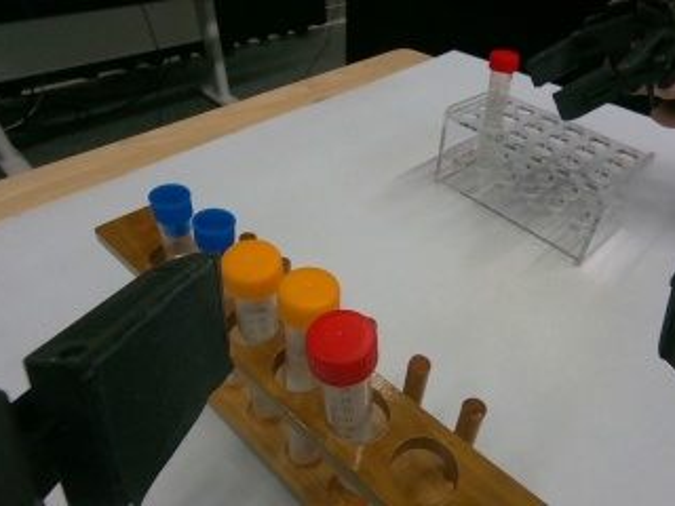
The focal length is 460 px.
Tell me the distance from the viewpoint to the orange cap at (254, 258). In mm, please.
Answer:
~163mm
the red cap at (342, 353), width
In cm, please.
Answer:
~2.0cm
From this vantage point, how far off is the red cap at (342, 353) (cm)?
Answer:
~13.1cm
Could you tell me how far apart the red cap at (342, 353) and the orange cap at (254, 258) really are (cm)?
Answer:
~5.5cm
